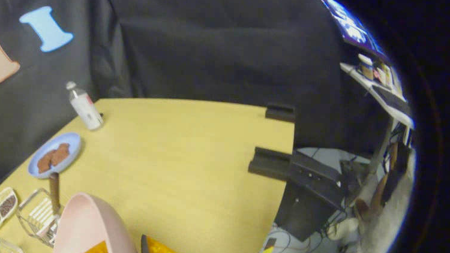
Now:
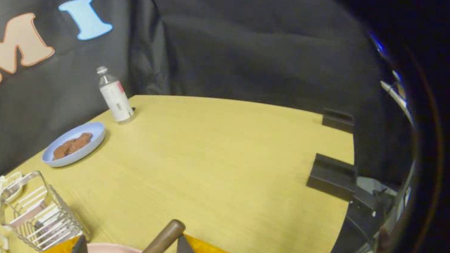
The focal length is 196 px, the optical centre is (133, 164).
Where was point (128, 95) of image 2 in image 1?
[95, 102]
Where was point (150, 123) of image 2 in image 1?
[119, 128]
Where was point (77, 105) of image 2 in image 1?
[47, 116]
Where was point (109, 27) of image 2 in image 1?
[70, 36]
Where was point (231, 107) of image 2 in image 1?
[188, 109]
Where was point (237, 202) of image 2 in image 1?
[198, 191]
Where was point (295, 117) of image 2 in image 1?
[246, 114]
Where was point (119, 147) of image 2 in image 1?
[95, 154]
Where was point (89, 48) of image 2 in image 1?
[52, 59]
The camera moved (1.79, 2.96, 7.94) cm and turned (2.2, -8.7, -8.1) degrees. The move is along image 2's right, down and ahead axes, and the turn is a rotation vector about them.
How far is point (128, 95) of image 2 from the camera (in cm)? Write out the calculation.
Match in image 1: (95, 102)
Lens distortion: too large to triangulate
Depth ≈ 91.8 cm
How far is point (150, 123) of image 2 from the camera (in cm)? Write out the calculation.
Match in image 1: (119, 128)
Lens distortion: too large to triangulate
Depth ≈ 52.1 cm
